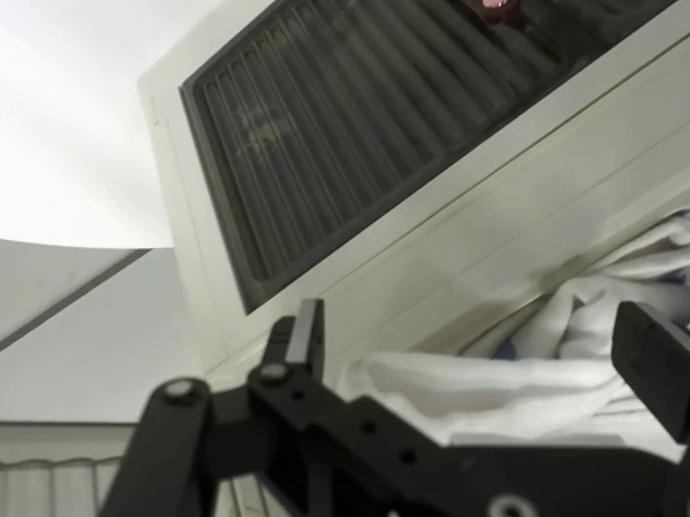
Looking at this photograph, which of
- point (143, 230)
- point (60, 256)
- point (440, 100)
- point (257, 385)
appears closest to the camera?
point (257, 385)

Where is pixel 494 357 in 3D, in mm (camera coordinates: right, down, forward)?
(55, 37, 191)

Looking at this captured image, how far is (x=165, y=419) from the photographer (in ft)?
0.331

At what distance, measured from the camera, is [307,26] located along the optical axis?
33.0 centimetres

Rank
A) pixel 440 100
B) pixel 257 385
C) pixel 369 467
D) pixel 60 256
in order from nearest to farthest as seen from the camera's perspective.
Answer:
1. pixel 369 467
2. pixel 257 385
3. pixel 440 100
4. pixel 60 256

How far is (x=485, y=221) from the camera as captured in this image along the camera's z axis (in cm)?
20.3

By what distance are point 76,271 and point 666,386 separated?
916 mm

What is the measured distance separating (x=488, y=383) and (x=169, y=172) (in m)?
0.264

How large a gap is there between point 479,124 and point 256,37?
19.4 cm

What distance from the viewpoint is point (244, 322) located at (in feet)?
0.838

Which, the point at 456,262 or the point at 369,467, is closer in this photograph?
the point at 369,467

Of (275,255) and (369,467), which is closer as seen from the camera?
(369,467)

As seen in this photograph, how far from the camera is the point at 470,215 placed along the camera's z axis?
207 mm

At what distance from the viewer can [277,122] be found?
0.313 meters

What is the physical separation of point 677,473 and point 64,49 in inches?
16.89

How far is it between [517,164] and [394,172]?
0.062 m

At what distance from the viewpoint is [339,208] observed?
258 mm

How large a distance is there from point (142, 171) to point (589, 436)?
419 mm

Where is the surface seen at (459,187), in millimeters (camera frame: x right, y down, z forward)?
(47, -29, 215)

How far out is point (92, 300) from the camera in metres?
0.901

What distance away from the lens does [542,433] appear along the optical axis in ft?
0.561

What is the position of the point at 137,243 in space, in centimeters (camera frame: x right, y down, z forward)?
(-20.5, -1.5, 53.4)

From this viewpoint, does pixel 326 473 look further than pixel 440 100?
No
